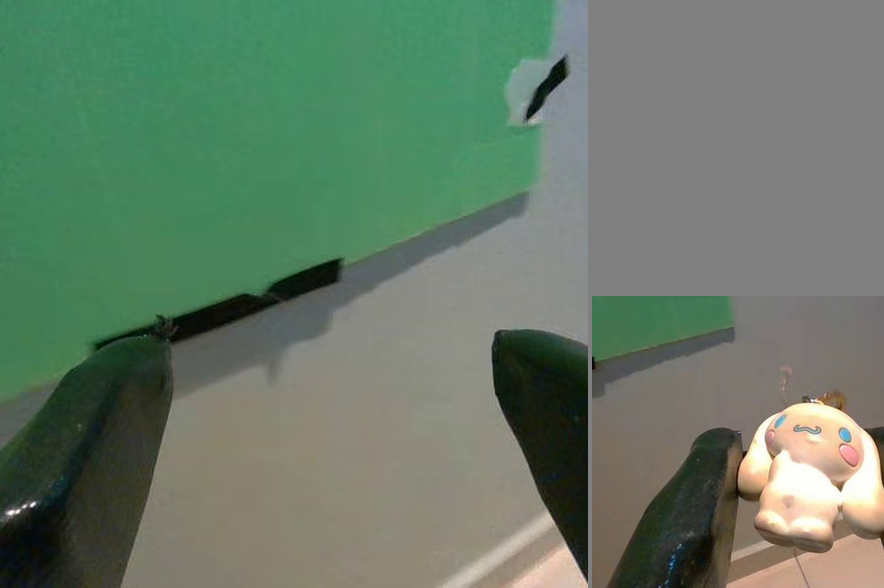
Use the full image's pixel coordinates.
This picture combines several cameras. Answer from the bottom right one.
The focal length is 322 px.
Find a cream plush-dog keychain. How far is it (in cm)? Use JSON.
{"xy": [807, 476], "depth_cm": 7.6}
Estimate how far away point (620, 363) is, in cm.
46.3
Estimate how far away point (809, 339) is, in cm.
54.9
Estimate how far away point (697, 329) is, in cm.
46.8
